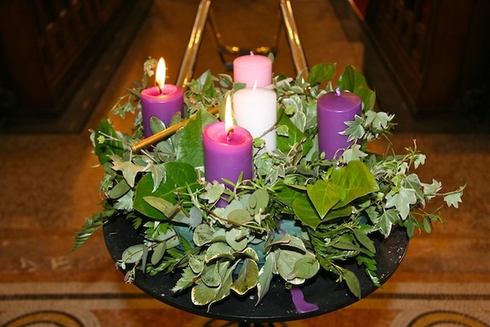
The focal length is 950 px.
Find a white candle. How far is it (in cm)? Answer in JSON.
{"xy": [257, 113], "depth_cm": 144.4}
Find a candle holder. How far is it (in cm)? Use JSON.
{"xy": [266, 204], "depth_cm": 134.0}
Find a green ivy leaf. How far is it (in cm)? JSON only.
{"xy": [165, 188], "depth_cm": 138.4}
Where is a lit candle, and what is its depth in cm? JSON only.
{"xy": [227, 152], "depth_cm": 133.6}
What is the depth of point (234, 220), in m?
1.322
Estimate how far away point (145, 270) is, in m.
1.377
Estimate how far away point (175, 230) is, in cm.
139.7
